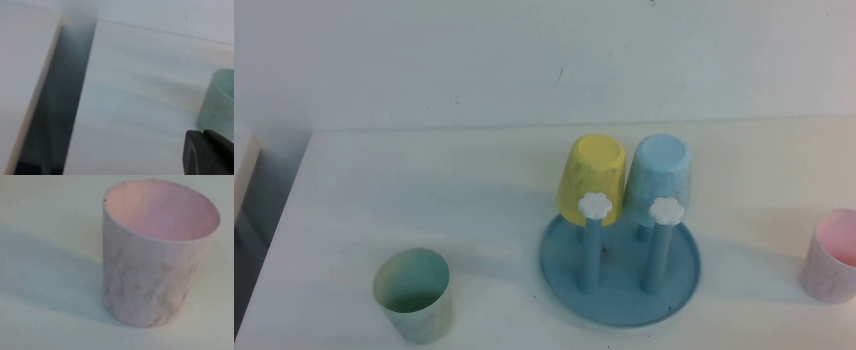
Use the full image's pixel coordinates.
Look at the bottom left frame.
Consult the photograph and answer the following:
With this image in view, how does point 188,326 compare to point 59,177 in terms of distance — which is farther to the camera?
point 59,177

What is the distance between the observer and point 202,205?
0.30 metres

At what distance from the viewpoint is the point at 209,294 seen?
1.165ft

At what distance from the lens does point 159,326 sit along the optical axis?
323mm

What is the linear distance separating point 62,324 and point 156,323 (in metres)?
0.07

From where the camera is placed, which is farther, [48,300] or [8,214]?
[8,214]

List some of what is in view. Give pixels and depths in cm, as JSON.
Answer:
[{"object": "pink cup", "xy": [158, 252], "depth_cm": 26.6}]

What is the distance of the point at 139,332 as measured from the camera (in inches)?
12.36

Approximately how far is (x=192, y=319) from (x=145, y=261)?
0.268 feet

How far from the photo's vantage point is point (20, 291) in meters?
0.33

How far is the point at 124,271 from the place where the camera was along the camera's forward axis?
284 mm

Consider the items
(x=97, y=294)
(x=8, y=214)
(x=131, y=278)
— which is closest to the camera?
(x=131, y=278)

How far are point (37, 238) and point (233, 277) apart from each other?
164 millimetres

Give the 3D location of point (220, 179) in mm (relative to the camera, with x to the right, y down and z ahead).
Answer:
(113, -90, 510)

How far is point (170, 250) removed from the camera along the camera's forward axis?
0.868ft

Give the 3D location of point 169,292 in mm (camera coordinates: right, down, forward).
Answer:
(34, 19, 293)

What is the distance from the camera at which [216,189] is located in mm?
491

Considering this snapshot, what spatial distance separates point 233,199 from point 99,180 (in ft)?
0.45
